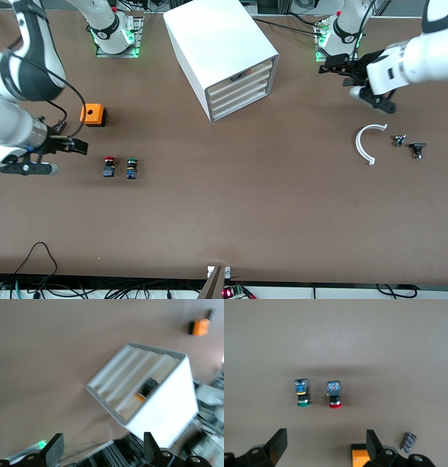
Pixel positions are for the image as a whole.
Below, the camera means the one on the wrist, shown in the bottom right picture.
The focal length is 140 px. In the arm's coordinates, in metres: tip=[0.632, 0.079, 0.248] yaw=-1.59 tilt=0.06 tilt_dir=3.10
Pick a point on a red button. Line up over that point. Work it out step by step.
Red button: at (336, 406)
Going straight down, the gripper lands at: (332, 391)
Error right in the picture ≈ 0.009 m
Error up in the picture ≈ -0.045 m
Picture right, in the arm's axes = (cos(yaw), sin(yaw)) = (cos(-1.59), sin(-1.59)) = (-0.019, -1.000)
Picture up, in the arm's axes = (-sin(yaw), cos(yaw)) = (1.000, -0.019)
Move = error right × picture right + error up × picture up = 0.009 × (-0.019, -1.000) + (-0.045) × (1.000, -0.019) = (-0.045, -0.008) m
New position = tip + move = (0.632, 0.079) + (-0.045, -0.008) = (0.587, 0.071) m
Distance to move = √((-0.045)² + (-0.008)²) = 0.046 m
Lined up already (within 0.02 m)? 0.046 ≥ 0.02, so no
